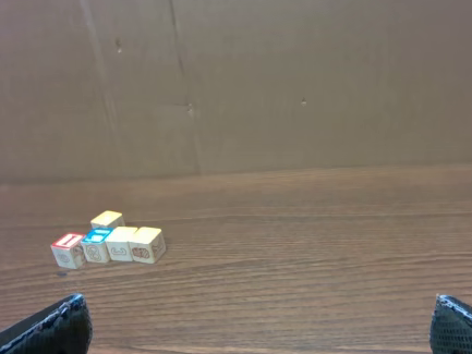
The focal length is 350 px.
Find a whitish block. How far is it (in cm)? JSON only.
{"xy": [67, 247], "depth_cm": 41.3}
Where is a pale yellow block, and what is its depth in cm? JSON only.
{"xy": [146, 244], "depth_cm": 41.0}
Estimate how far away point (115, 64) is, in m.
0.578
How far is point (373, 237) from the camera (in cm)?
42.6
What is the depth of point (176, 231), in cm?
48.2
